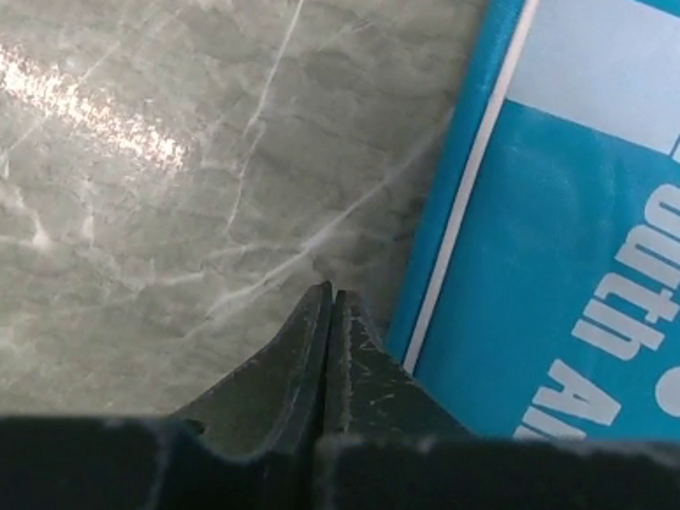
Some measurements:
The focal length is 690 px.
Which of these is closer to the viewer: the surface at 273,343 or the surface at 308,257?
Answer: the surface at 273,343
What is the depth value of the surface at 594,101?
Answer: roughly 5.5 inches
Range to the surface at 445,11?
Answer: roughly 6.2 inches
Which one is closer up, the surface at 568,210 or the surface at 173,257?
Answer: the surface at 568,210
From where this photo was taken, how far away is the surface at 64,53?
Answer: roughly 6.1 inches
